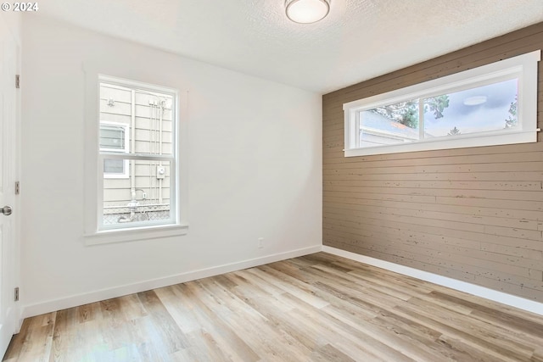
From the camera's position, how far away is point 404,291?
116 inches

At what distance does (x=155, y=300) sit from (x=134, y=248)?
0.58 metres

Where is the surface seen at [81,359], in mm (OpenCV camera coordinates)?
(-1264, 1188, 1813)

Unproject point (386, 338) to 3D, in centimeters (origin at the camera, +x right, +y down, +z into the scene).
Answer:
(87, 119, 206)

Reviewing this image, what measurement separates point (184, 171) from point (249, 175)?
91cm

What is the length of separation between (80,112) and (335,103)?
3.42 meters

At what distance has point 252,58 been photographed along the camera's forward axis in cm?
318

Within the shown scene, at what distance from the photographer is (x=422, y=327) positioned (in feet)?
7.27

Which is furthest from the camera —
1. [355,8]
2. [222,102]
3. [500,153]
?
[222,102]

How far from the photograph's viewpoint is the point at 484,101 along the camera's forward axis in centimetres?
289

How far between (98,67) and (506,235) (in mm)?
4338

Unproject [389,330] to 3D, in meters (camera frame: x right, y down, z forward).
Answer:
(0.94, 1.19, 2.17)

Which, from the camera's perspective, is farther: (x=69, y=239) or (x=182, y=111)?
(x=182, y=111)

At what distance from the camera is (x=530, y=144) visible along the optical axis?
8.36 ft

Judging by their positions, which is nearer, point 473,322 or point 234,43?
point 473,322

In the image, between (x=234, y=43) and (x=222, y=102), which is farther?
(x=222, y=102)

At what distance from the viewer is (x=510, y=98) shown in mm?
2721

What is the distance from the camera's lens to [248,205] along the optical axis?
146 inches

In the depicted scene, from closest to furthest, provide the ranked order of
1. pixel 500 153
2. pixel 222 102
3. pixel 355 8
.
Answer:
pixel 355 8 < pixel 500 153 < pixel 222 102

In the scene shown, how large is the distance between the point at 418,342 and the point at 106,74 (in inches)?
142

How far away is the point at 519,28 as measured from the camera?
2.58m

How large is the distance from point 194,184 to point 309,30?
6.76 ft

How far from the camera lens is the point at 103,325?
2.21 meters
